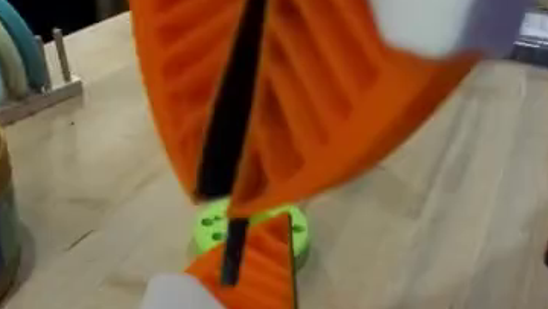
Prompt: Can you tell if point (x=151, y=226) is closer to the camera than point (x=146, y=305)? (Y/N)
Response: N.

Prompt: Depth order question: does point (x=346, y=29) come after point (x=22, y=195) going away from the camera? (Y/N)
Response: N.

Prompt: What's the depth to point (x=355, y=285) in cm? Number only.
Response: 39.7

